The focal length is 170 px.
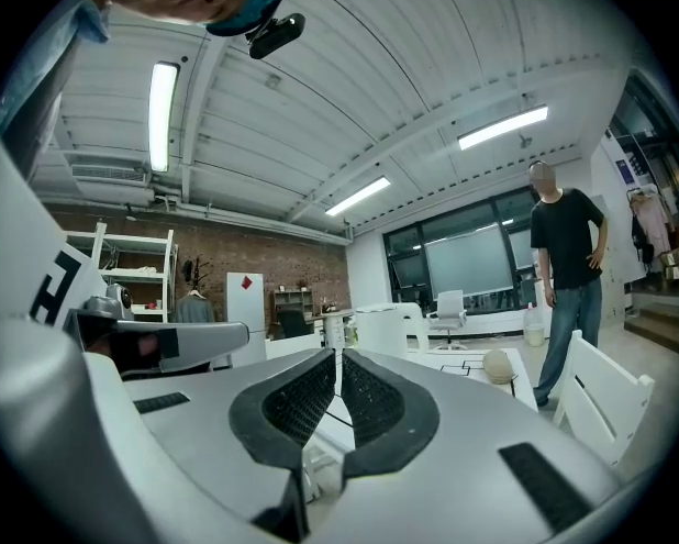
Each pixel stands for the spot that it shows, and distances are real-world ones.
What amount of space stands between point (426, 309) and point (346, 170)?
10.253 ft

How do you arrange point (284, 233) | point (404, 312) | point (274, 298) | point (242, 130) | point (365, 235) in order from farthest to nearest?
point (365, 235) > point (284, 233) > point (274, 298) > point (242, 130) > point (404, 312)

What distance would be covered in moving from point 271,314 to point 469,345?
3.448 metres

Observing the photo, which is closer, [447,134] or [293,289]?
[447,134]

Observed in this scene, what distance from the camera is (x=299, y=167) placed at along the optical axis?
2037mm

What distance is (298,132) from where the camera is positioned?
4.844ft

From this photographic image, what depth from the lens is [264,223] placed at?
2731mm

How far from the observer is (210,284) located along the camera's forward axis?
224.6 cm

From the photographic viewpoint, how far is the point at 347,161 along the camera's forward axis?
2019 mm

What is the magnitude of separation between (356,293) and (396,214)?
221.1 cm

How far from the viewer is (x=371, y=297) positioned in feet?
13.213

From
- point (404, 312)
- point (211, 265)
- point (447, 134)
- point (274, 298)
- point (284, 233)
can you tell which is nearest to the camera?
point (404, 312)

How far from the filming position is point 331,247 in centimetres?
429.1

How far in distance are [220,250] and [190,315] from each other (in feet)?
4.090

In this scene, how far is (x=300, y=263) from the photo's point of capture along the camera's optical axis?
353.3cm

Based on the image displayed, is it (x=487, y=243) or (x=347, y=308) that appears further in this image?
(x=347, y=308)

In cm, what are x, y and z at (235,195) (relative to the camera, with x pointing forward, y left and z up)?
(235.0, 173.8, 127.9)

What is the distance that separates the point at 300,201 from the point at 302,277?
1.561 metres

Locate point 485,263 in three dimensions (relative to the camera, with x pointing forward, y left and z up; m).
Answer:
(2.554, -2.768, 0.152)

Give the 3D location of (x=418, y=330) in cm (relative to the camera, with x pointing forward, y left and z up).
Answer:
(39.1, -20.1, -15.0)

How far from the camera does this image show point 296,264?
345.9 cm

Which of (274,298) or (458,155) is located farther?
(274,298)

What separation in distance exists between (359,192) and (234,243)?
2273 mm
